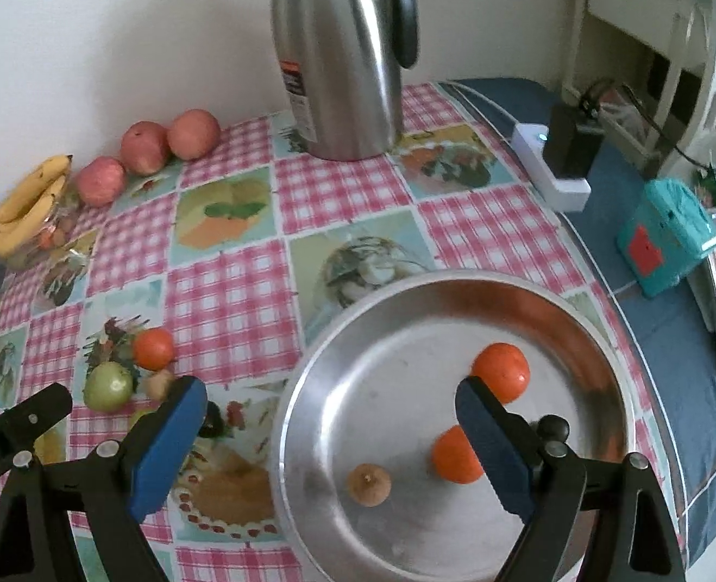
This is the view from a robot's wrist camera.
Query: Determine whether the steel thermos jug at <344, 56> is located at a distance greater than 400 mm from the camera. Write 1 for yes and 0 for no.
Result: 0
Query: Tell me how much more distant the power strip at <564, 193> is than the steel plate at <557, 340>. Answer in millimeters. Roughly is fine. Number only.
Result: 58
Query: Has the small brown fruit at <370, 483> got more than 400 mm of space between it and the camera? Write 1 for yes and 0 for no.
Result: 0
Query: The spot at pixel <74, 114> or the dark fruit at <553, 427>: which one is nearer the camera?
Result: dark fruit at <553, 427>
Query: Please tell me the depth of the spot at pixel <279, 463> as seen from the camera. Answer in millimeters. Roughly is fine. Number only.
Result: 168
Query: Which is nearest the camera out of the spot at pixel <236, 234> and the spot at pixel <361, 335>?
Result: spot at pixel <361, 335>
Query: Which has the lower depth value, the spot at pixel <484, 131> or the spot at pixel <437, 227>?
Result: spot at pixel <437, 227>
